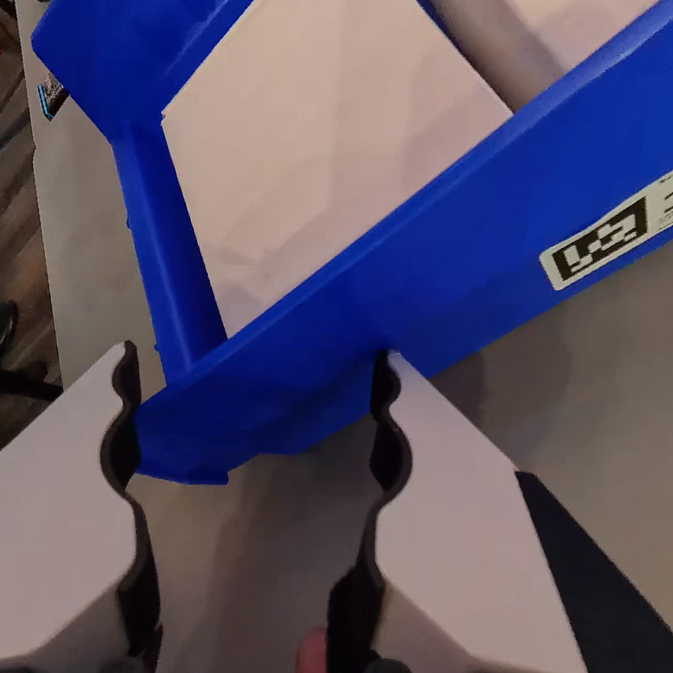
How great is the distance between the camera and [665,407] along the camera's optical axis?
159mm

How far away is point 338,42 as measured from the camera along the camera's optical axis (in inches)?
7.45

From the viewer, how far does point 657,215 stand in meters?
0.136

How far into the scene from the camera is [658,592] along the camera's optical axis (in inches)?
5.66

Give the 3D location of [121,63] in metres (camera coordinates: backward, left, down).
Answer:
(-0.242, 0.104, -0.125)

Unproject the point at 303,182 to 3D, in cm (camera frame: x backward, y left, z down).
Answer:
(-17.7, 1.4, -4.9)

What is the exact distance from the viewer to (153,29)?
23.9cm

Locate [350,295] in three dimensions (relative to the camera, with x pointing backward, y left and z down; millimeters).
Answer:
(-118, -1, -8)

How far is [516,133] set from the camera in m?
0.099

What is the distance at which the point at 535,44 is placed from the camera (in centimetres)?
14.6

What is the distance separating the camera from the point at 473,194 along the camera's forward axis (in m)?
0.106

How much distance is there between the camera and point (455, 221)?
11.1 cm
